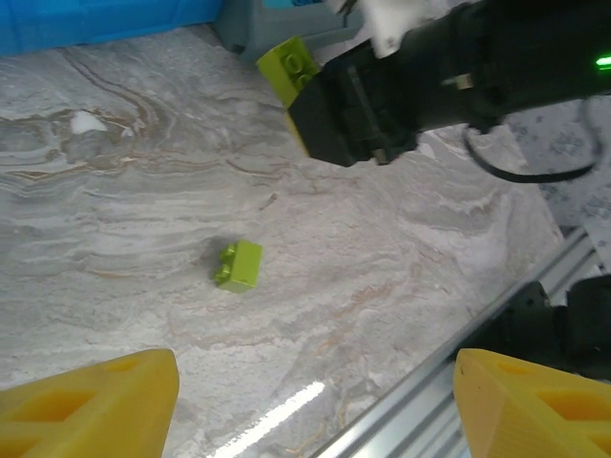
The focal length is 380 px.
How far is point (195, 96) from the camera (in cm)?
31.9
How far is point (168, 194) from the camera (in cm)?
28.4
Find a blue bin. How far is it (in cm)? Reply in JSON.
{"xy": [32, 24], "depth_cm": 22.1}
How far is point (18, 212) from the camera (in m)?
0.23
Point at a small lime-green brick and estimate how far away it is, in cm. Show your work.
Location: (236, 276)
Edges: (233, 291), (245, 241)
Apparent span = sqrt((245 - 233)**2 + (291 - 241)**2) = 51 px
Real span ~ 3.8 cm
Distance = focal length * real span / apparent span = 380 * 3.8 / 51 = 28.3 cm
